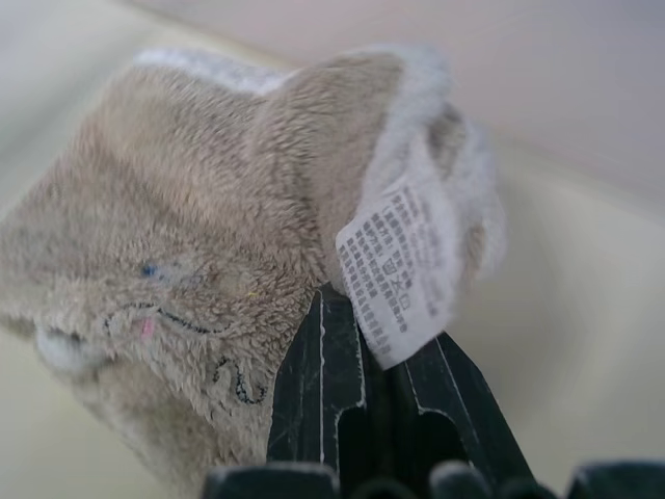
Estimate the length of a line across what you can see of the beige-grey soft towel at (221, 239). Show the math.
Real size ≈ 12.0 cm
Edges: (58, 377), (440, 56)
Size in pixels = √((440 − 58)² + (377 − 56)²) = 499 px
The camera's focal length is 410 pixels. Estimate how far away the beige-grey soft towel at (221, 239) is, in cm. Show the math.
Distance from the camera = focal length × real size / size in pixels = 410 × 12.0 / 499 = 9.9 cm
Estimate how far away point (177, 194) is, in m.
0.12
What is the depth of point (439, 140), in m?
0.08
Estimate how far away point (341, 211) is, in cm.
9.4
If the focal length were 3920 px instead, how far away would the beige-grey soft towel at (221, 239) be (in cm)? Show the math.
Distance from the camera = focal length × real size / size in pixels = 3920 × 12.0 / 499 = 94.3 cm
